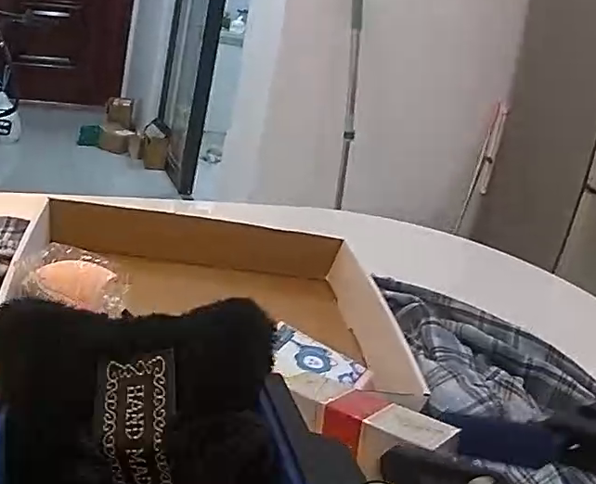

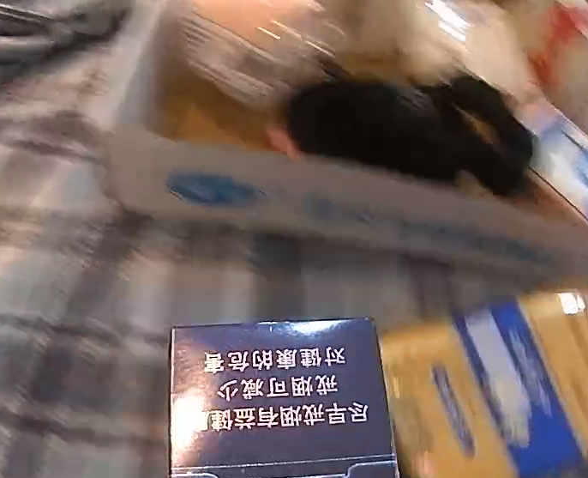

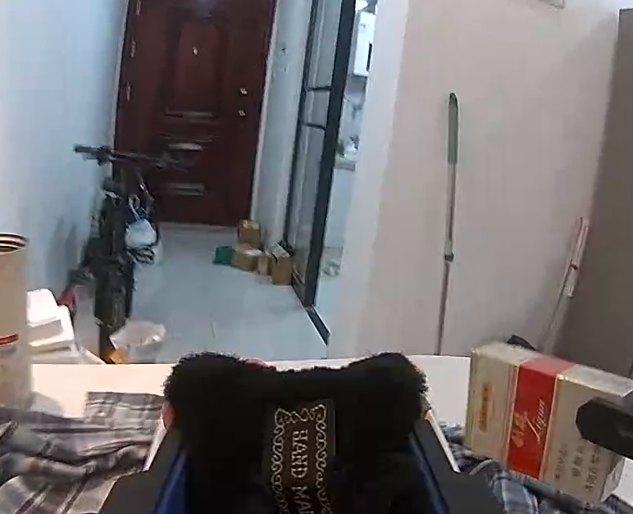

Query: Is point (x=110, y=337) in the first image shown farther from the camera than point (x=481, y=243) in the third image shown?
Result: No
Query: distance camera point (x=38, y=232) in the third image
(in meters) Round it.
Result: 1.9
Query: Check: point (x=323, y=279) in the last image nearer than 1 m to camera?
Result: No
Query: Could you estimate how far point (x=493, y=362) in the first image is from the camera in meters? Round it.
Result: 0.4
